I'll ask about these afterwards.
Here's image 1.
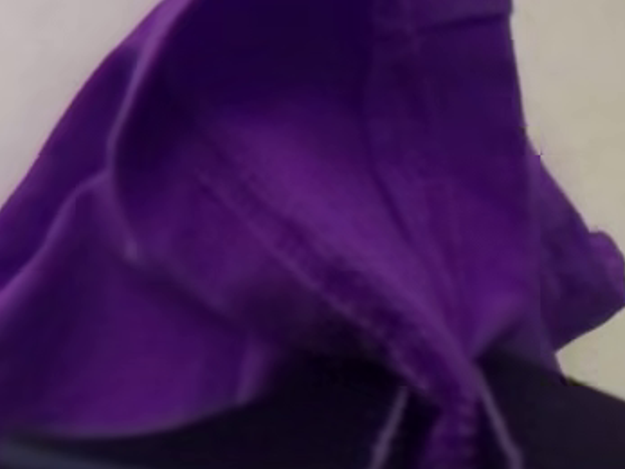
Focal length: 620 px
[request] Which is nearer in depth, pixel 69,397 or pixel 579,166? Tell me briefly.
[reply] Pretty sure it's pixel 69,397.
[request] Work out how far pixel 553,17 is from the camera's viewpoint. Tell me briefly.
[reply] Close to 30.5 cm.
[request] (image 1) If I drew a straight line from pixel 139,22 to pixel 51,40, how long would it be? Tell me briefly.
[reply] The distance is about 3.7 cm.
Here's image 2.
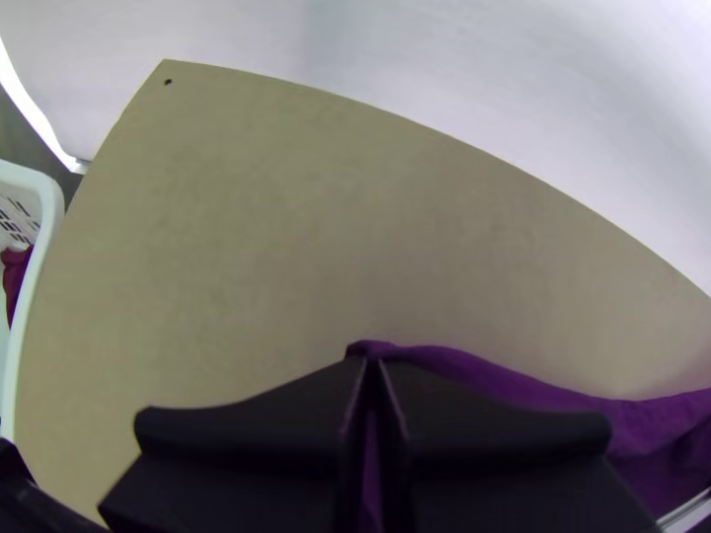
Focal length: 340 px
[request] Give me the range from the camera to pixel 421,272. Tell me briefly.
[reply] Its depth is about 21.7 cm.
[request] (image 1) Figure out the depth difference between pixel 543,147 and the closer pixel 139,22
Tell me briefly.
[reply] by 6.0 cm
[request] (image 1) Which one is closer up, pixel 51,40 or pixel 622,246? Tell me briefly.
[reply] Pixel 51,40, I think.
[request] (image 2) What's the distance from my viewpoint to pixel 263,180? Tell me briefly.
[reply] About 21.2 cm.
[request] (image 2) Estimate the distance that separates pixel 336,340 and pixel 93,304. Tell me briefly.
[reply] They're about 16.0 cm apart.
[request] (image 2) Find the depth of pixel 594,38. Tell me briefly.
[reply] I'd say 16.2 cm.
